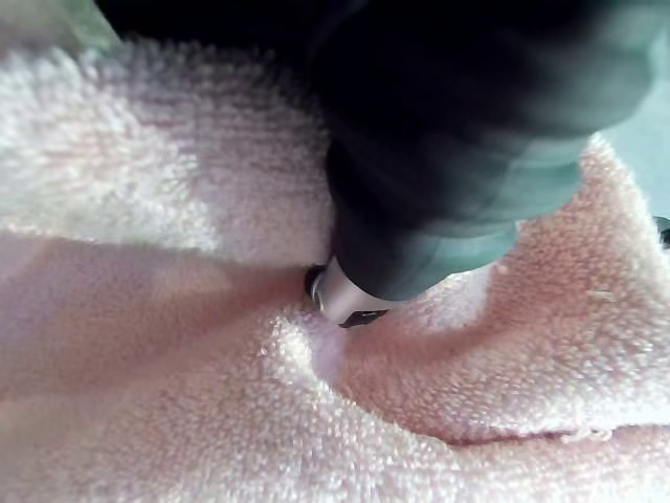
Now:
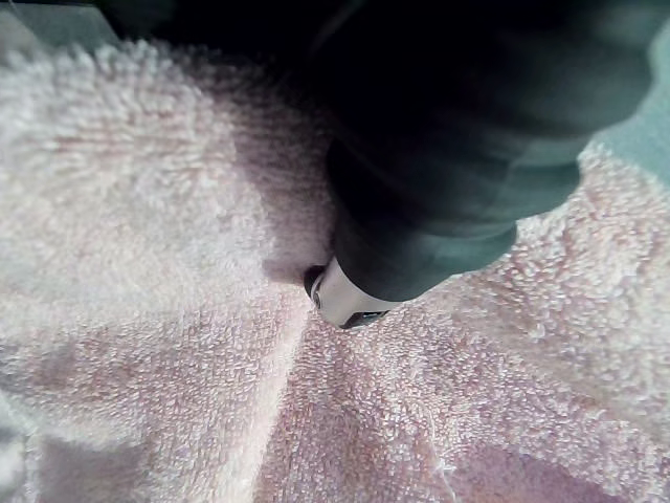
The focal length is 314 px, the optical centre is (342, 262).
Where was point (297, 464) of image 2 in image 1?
out of view
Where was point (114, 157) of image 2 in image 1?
moved
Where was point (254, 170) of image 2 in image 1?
moved
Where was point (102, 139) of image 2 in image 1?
moved
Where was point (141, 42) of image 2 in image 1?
moved
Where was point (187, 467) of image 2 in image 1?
out of view
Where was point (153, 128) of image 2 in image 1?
moved
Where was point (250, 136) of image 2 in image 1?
moved
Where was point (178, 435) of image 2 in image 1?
out of view
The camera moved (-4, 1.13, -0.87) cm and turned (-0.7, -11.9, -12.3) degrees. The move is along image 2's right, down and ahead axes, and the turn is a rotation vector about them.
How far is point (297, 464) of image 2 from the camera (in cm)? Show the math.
Same point in image 1: out of view, so can't triangulate
Depth by eye ≈ 12.3 cm
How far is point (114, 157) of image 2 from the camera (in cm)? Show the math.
Same point in image 1: it moved, so can't triangulate
Depth by eye ≈ 8.4 cm
